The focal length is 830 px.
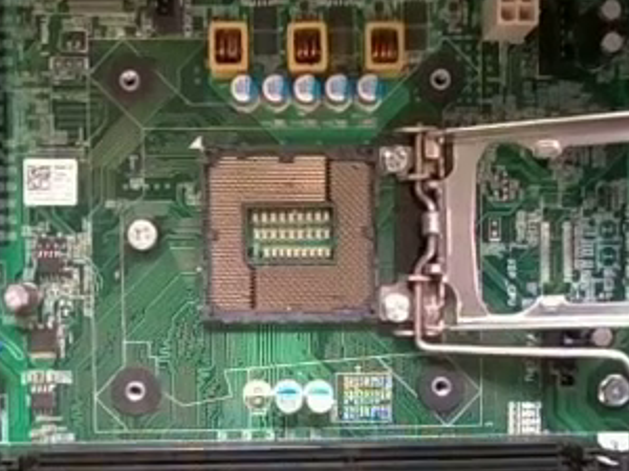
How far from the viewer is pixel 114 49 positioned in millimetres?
205

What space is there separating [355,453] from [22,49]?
0.415ft

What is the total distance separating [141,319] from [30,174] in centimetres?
4.4

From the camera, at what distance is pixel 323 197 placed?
20.4cm

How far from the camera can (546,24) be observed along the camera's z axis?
0.698ft

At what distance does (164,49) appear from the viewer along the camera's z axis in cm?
20.6

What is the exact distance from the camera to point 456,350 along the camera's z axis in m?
0.199

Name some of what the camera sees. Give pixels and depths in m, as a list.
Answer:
- bare socket (290,233): 0.204 m

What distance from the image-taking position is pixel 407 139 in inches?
8.15

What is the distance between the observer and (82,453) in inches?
7.50

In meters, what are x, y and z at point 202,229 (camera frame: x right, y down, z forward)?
(-0.027, -0.001, 0.201)

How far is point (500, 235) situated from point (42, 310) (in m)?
0.113

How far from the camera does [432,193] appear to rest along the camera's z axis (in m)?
0.202

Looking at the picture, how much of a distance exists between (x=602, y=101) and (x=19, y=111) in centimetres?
14.2

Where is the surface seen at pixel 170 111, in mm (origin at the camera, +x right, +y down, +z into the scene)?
(-35, -29, 205)
